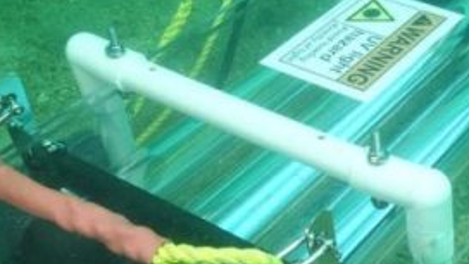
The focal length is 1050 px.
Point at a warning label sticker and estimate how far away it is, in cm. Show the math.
Position in the image: (362, 44)
Endpoints: (262, 64), (459, 14)
Apparent span = √((459 - 262)² + (64 - 14)²) = 203 px
True span ≈ 22.8 cm
Depth = focal length · true span / apparent span = 1050 · 22.8 / 203 = 117.9 cm
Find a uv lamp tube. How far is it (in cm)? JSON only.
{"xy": [337, 119], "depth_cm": 119.6}
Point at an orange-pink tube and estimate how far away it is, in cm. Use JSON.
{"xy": [61, 206], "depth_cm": 89.9}
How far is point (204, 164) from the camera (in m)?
1.158
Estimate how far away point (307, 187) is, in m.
1.133
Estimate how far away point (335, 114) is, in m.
1.207
